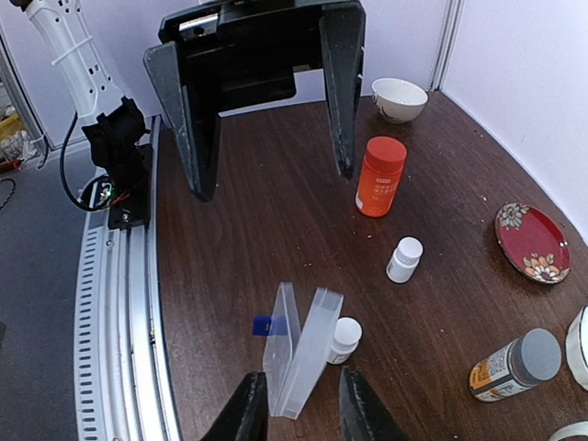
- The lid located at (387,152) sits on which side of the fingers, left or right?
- Right, judging by the image.
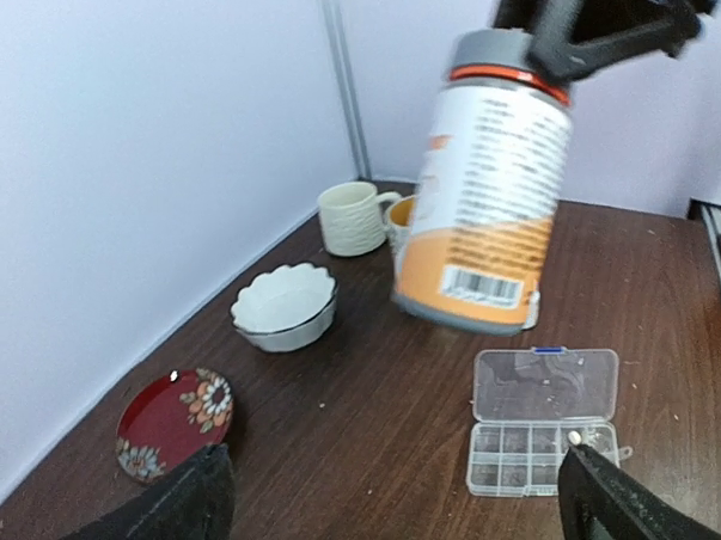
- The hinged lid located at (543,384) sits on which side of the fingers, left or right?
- Right, judging by the image.
